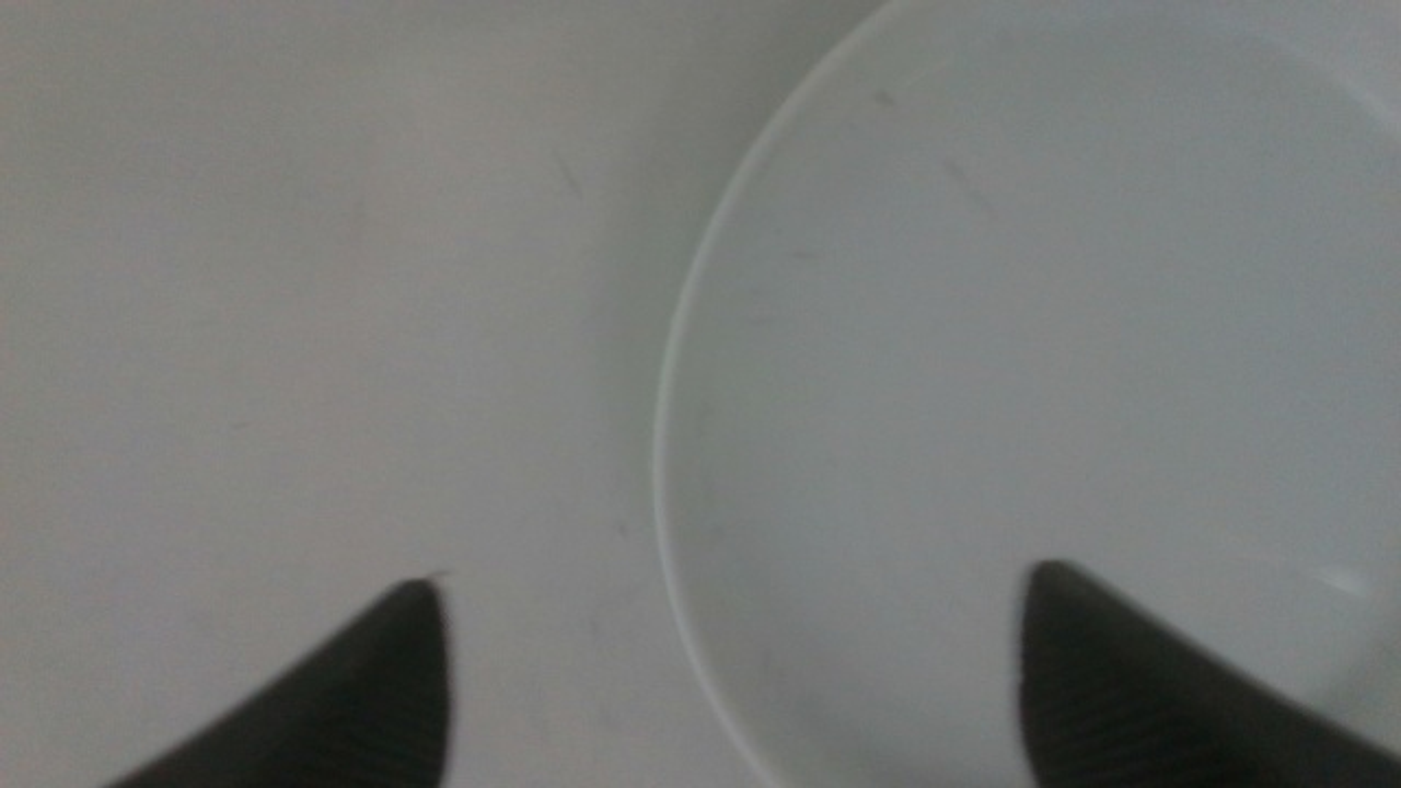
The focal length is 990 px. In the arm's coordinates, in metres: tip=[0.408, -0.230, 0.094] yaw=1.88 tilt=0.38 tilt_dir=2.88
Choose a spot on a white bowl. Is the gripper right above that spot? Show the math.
White bowl: pixel (1029, 353)
Where the gripper would land: (661, 537)
Offset right in the picture ≈ 0.073 m
Offset up in the picture ≈ 0.029 m
Picture right, in the arm's axes = (cos(yaw), sin(yaw)) = (cos(1.88), sin(1.88)) = (-0.304, 0.953)
Picture up, in the arm's axes = (-sin(yaw), cos(yaw)) = (-0.953, -0.304)
Move = offset right × picture right + offset up × picture up = 0.073 × (-0.304, 0.953) + 0.029 × (-0.953, -0.304) = (-0.050, 0.061) m
Goal = tip + move = (0.408, -0.230) + (-0.050, 0.061) = (0.358, -0.169) m
Length of the move = √((-0.050)² + 0.061²) = 0.079 m
Lined up (within 0.02 m)? 0.079 ≥ 0.02, so no
